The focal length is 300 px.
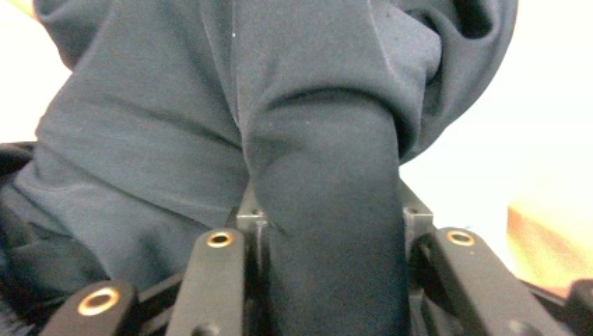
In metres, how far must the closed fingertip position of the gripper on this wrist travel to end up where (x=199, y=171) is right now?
0.052

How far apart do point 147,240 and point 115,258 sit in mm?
13

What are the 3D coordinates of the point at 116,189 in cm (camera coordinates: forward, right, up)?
(13.2, -7.8, -0.9)

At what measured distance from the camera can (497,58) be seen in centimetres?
12.3

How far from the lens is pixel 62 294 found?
0.127 meters

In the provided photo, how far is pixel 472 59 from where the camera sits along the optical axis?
0.119m

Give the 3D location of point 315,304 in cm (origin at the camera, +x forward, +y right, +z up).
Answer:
(7.2, 0.4, -3.2)

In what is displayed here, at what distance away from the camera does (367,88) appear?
2.93 inches

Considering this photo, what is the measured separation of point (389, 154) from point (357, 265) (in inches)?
1.11

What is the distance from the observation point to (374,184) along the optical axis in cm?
7.2

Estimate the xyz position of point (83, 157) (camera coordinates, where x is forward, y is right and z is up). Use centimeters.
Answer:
(13.2, -9.4, 0.5)

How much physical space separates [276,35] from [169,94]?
0.188 feet

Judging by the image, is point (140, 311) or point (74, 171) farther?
point (74, 171)

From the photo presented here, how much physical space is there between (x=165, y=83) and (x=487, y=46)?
0.124 meters

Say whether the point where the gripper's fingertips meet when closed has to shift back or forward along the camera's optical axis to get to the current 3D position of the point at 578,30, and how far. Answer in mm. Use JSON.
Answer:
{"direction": "forward", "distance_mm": 44}

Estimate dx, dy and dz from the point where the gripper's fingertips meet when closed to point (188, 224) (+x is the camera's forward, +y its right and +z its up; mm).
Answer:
(19, -57, -17)

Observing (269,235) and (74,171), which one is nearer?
(269,235)

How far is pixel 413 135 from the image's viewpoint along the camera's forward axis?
0.289 feet

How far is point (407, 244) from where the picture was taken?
0.253 feet

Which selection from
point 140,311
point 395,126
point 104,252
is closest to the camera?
point 140,311

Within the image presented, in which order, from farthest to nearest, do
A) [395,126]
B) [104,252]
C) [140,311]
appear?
[104,252]
[395,126]
[140,311]

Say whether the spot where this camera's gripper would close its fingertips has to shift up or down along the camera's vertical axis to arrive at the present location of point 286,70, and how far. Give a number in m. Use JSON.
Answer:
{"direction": "up", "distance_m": 0.031}

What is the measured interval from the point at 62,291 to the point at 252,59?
129mm

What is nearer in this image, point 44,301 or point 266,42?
point 266,42

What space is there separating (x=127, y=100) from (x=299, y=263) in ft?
0.319

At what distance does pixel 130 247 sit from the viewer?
123 millimetres

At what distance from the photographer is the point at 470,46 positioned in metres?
0.116
